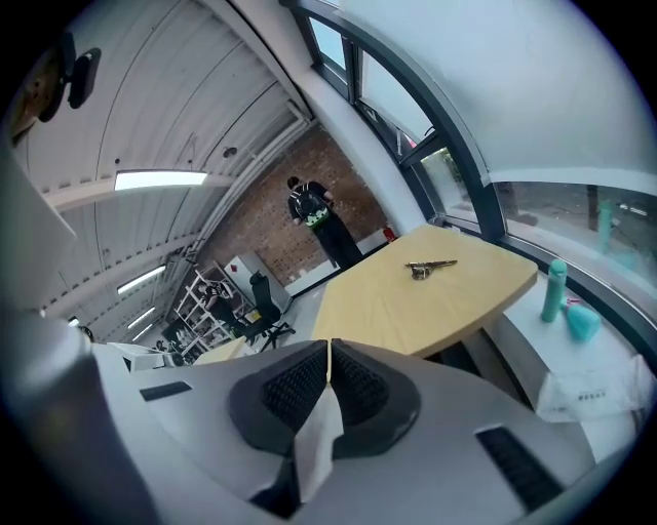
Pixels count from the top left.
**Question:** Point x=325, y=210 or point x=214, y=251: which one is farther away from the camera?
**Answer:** Point x=214, y=251.

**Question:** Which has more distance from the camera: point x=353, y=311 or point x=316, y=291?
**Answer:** Point x=316, y=291.

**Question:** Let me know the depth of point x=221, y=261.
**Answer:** 11.5 feet.

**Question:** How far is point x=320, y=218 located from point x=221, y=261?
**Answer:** 10.5 feet.

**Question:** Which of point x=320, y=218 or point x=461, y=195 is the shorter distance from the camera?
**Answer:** Point x=461, y=195.

